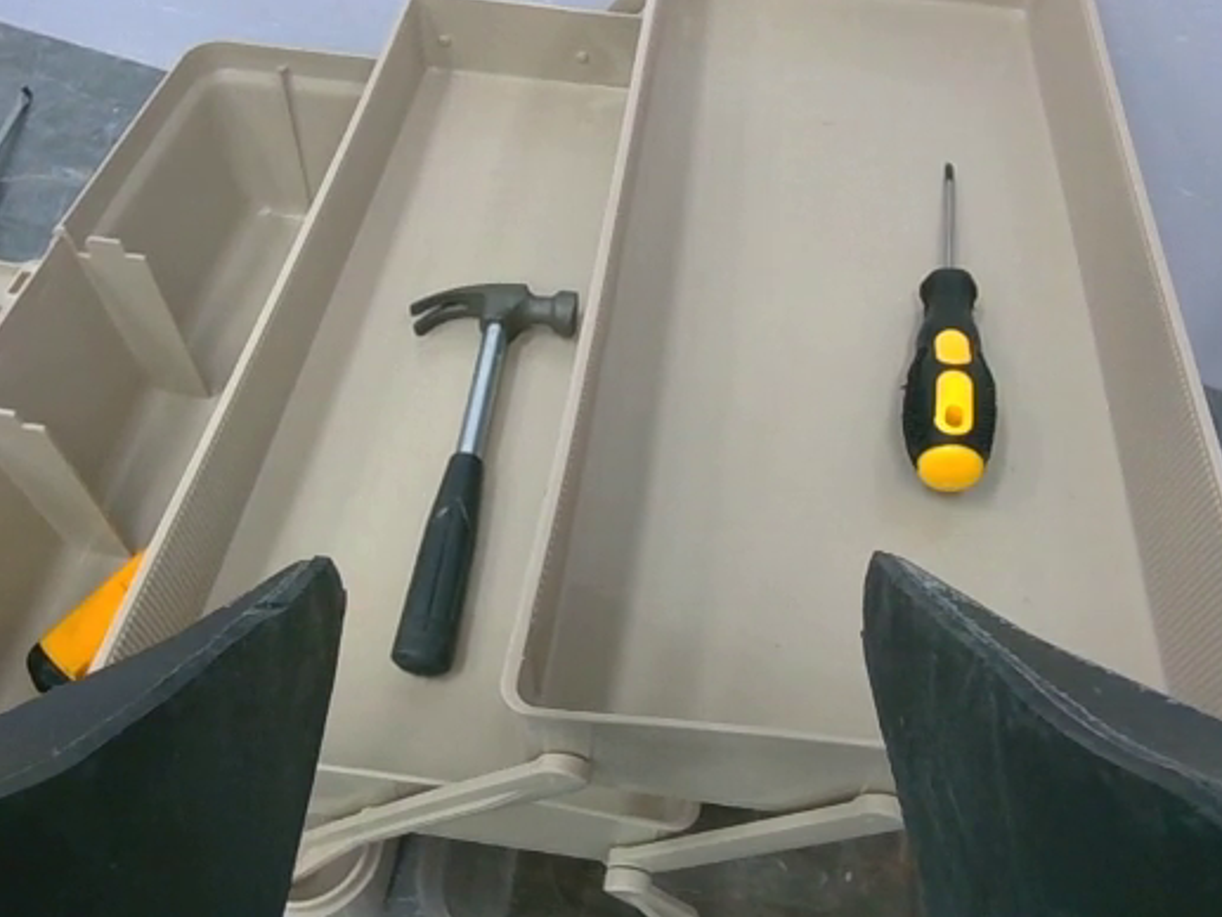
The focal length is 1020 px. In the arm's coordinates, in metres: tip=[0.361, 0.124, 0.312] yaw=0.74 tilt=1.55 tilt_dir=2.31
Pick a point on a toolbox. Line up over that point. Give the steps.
Toolbox: at (674, 157)
Spot straight below the gripper: (584, 795)
Gap right in the image ≈ 0.029 m
Gap up in the image ≈ 0.240 m
Image right, in the arm's axes = (cos(yaw), sin(yaw)) = (cos(0.74), sin(0.74)) = (0.738, 0.674)
Image up, in the arm's axes = (-sin(yaw), cos(yaw)) = (-0.674, 0.738)
Move = gap right · image right + gap up · image up = 0.029 · (0.738, 0.674) + 0.240 · (-0.674, 0.738) = (-0.140, 0.197) m
New position = tip + move = (0.361, 0.124) + (-0.140, 0.197) = (0.221, 0.321) m
Length of the move = √((-0.140)² + 0.197²) = 0.242 m
Lined up already (within 0.02 m)? 0.242 ≥ 0.02, so no
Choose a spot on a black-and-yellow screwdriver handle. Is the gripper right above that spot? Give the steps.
Black-and-yellow screwdriver handle: at (951, 388)
Spot straight below the gripper: (584, 795)
Gap right in the image ≈ 0.101 m
Gap up in the image ≈ 0.115 m
Image right, in the arm's axes = (cos(yaw), sin(yaw)) = (cos(0.74), sin(0.74)) = (0.738, 0.674)
Image up, in the arm's axes = (-sin(yaw), cos(yaw)) = (-0.674, 0.738)
Move = gap right · image right + gap up · image up = 0.101 · (0.738, 0.674) + 0.115 · (-0.674, 0.738) = (-0.003, 0.153) m
New position = tip + move = (0.361, 0.124) + (-0.003, 0.153) = (0.358, 0.277) m
Length of the move = √((-0.003)² + 0.153²) = 0.153 m
Lined up (within 0.02 m)? 0.153 ≥ 0.02, so no
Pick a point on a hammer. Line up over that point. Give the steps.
Hammer: at (507, 306)
Spot straight below the gripper: (584, 795)
Gap right in the image ≈ -0.031 m
Gap up in the image ≈ 0.217 m
Image right, in the arm's axes = (cos(yaw), sin(yaw)) = (cos(0.74), sin(0.74)) = (0.738, 0.674)
Image up, in the arm's axes = (-sin(yaw), cos(yaw)) = (-0.674, 0.738)
Move = gap right · image right + gap up · image up = -0.031 · (0.738, 0.674) + 0.217 · (-0.674, 0.738) = (-0.169, 0.139) m
New position = tip + move = (0.361, 0.124) + (-0.169, 0.139) = (0.192, 0.263) m
Length of the move = √((-0.169)² + 0.139²) = 0.219 m
Lined up already (within 0.02 m)? 0.219 ≥ 0.02, so no
